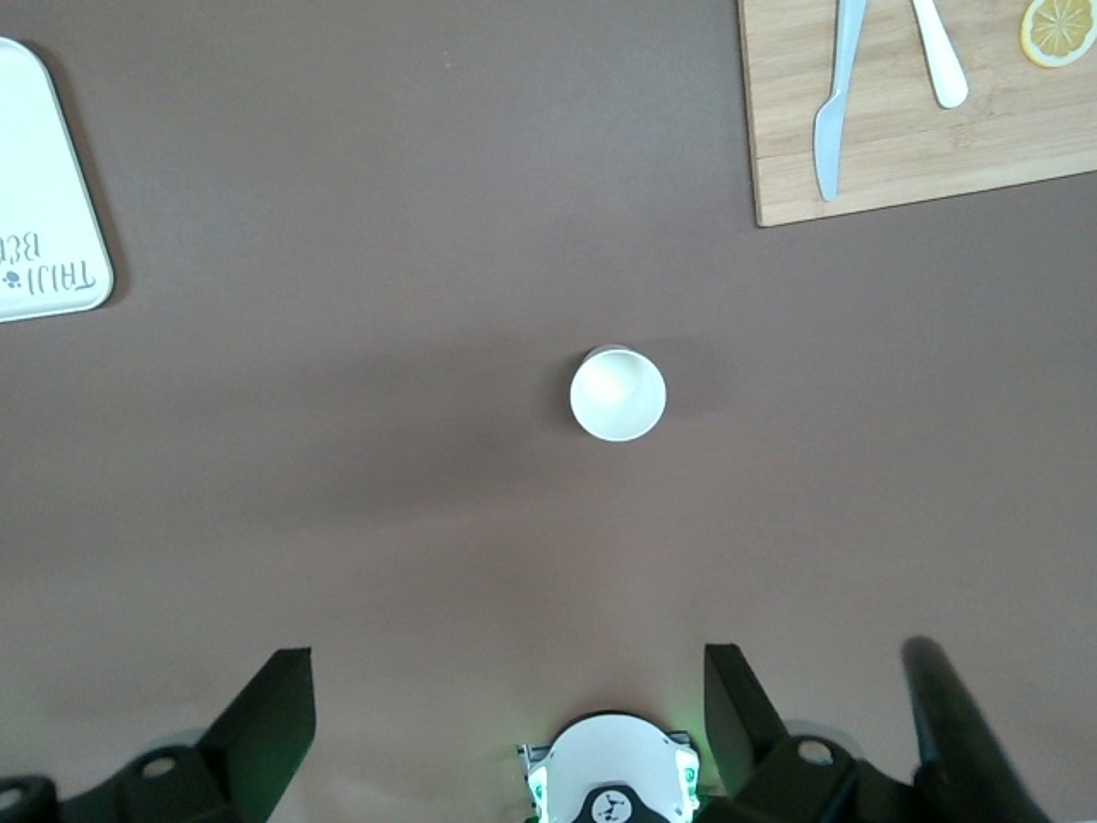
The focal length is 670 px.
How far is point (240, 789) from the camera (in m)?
0.115
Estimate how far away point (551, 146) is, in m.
0.560
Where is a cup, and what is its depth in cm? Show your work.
Pixel: (619, 390)
Edges: (576, 374), (660, 416)
Size in the image = sqrt((660 - 576)^2 + (416 - 374)^2) = 94 px
Physical size ≈ 7.7 cm
Distance from the camera = focal length * physical size / size in the image = 670 * 7.7 / 94 = 54.9 cm
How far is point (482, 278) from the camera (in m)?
0.591
